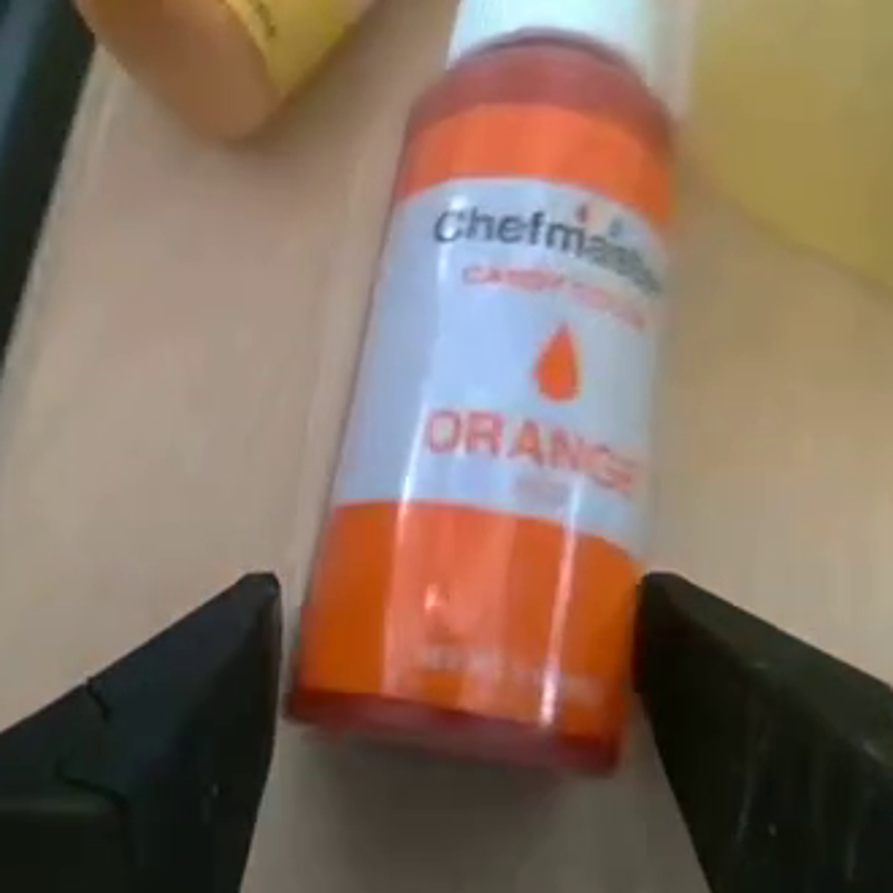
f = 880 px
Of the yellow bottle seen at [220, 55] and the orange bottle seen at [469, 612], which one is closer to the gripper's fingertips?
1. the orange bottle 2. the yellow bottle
1. the orange bottle
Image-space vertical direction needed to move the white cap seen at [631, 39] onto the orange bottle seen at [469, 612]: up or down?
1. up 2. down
2. down
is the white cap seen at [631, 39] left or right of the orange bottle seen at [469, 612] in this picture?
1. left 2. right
2. right
